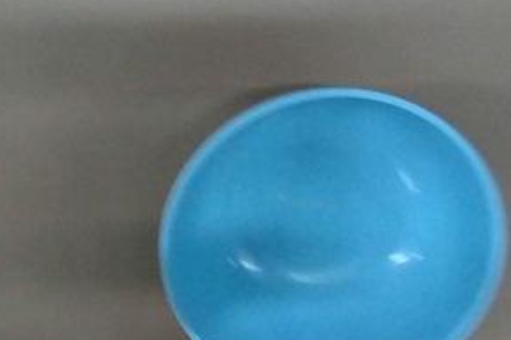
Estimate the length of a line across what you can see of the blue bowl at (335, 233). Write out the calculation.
Real size ≈ 13.6 cm
Edge pixels: (159, 243), (504, 243)
Size in pixels = 504 - 159 = 345 px
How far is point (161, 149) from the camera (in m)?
0.311
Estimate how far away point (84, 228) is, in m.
0.324
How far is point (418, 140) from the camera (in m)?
0.281
